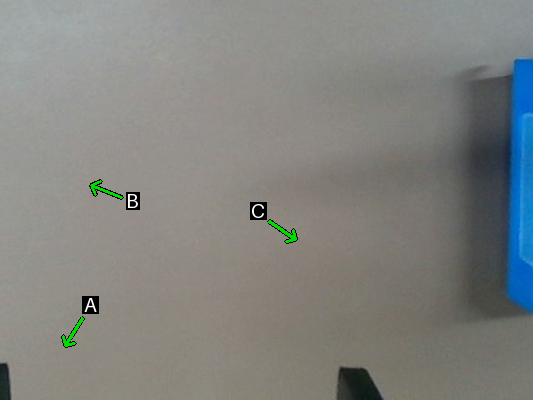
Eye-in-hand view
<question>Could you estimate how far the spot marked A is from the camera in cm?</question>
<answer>62.1 cm.</answer>
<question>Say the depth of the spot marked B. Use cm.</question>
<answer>57.2 cm.</answer>
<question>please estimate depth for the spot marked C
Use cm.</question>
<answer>60.1 cm.</answer>
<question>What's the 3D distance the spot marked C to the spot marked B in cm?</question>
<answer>22.4 cm.</answer>
